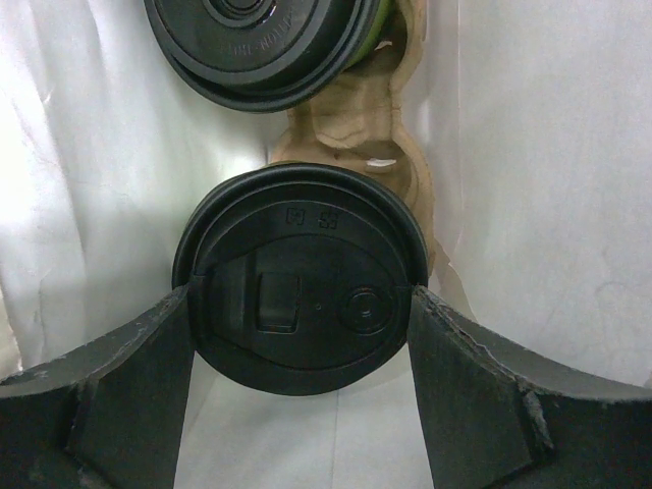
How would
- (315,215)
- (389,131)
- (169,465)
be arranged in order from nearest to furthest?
(169,465)
(315,215)
(389,131)

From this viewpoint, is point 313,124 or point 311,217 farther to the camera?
point 313,124

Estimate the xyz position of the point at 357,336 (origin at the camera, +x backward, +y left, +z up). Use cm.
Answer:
(-14.7, -1.0, -3.1)

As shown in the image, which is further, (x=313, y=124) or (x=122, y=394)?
(x=313, y=124)

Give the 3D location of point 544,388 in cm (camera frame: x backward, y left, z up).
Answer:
(-6.5, -3.2, -2.1)

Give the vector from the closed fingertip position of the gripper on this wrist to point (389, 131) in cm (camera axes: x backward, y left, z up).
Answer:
(-4.4, -3.6, 6.6)

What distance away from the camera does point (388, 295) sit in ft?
0.469

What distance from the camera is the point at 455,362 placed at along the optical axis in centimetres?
9.9

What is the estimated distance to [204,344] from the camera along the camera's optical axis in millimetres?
145

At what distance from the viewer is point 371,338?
14.7cm

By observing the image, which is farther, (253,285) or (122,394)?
(253,285)

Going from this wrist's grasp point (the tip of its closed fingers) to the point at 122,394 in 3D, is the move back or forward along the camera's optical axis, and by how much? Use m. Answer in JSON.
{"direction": "back", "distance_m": 0.067}

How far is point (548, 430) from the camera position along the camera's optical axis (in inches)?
2.46

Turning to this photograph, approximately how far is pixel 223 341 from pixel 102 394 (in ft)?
0.233

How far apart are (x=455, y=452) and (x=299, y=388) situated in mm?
64

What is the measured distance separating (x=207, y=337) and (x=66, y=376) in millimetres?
73

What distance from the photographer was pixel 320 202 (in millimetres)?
135

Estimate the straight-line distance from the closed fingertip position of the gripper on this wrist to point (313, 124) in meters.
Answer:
0.085

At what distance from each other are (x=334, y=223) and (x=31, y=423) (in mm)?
95

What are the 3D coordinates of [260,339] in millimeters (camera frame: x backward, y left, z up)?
(-145, 22, -32)

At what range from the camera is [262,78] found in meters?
0.142

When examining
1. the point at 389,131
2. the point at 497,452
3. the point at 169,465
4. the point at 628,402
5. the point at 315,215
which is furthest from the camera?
the point at 389,131

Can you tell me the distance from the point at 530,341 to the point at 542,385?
0.172 meters

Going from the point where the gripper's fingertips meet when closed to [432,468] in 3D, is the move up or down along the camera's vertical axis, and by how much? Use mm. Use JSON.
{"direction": "down", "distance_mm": 43}

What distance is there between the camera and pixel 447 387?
10.5 cm

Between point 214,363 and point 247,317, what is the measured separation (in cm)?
2.1

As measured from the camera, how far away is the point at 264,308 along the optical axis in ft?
0.471
